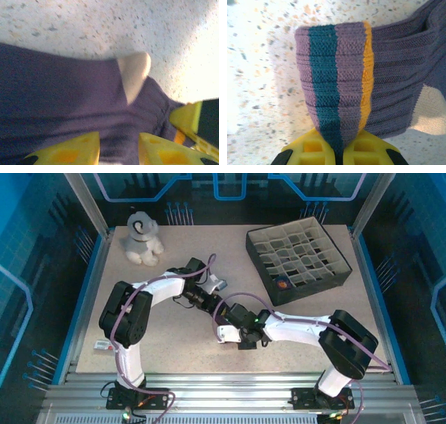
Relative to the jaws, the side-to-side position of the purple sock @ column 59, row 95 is 0.042 m left.
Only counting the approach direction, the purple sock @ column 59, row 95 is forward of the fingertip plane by 0.028 m.
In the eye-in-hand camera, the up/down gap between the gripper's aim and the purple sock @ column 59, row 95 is 0.014 m up.
